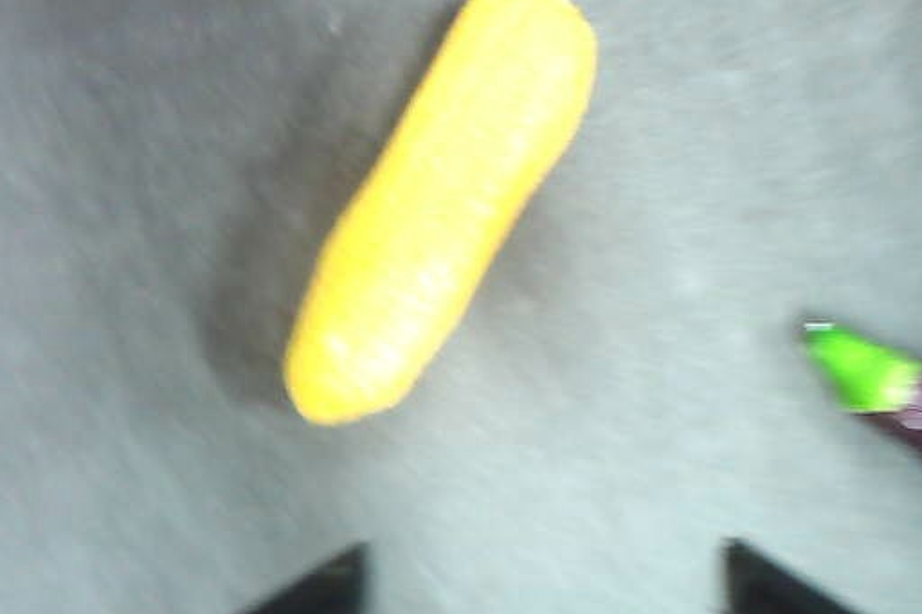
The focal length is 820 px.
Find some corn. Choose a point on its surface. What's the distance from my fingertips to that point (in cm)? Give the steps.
Where the fingertips would meet: pixel (546, 567), depth ≈ 13.3 cm
Corn: pixel (442, 206), depth ≈ 21.3 cm
Ahead = object depth − fingertip depth = 21.3 − 13.3 = 8.0 cm
Right of the fingertips ≈ -2.7 cm
Down from the fingertips ≈ -7.8 cm
Total distance = √(ahead² + right² + down²) = √(8.0² + (-2.7)² + (-7.8)²) = 11.5 cm
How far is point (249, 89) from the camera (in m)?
0.240
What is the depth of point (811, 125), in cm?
27.6
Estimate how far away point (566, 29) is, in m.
0.222
